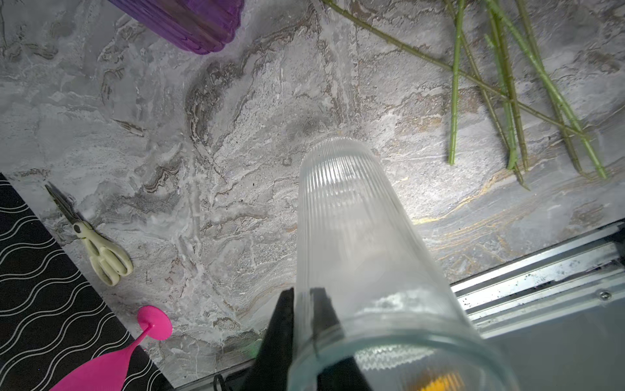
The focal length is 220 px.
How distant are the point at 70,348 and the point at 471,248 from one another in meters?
0.70

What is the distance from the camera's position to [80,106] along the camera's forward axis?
0.33 metres

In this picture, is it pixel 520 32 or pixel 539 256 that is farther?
pixel 539 256

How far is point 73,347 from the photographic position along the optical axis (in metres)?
0.42

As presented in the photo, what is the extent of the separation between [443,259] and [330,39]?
29.6 centimetres

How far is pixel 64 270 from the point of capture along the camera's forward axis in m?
0.45

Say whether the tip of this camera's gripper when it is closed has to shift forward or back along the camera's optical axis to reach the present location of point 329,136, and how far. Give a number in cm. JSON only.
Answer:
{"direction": "forward", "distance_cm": 18.4}

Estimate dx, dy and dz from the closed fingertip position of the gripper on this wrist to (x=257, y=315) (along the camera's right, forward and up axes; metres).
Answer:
(-0.084, 0.279, -0.160)

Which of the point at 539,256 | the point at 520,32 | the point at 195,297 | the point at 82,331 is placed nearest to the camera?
the point at 520,32

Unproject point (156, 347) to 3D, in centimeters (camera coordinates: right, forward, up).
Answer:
(-30.1, 43.8, -30.8)

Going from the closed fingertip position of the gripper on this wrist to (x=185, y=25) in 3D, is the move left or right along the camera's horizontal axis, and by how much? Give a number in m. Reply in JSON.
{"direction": "left", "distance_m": 0.119}

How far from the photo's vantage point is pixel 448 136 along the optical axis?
0.836ft

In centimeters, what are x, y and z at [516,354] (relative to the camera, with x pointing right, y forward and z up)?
(28.7, 30.1, -22.0)

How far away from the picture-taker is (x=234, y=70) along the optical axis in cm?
27.8

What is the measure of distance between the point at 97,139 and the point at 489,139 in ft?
1.77

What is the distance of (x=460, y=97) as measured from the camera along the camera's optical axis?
24.3 centimetres

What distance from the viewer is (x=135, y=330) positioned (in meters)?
0.43

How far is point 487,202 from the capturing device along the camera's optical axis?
0.27 m

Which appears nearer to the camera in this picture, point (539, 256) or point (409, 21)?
point (409, 21)

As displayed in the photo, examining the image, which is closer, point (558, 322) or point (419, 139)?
point (419, 139)

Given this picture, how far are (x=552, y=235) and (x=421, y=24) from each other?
0.28m

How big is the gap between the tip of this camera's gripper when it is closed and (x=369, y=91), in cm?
23.4

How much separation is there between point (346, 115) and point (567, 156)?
9.61 inches

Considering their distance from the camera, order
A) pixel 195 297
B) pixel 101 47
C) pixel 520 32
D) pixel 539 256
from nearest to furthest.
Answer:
pixel 520 32, pixel 539 256, pixel 101 47, pixel 195 297

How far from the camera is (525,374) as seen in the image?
0.986 feet

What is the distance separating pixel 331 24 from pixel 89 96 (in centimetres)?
35.9

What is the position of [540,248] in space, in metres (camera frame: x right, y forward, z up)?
(0.285, 0.268, -0.075)
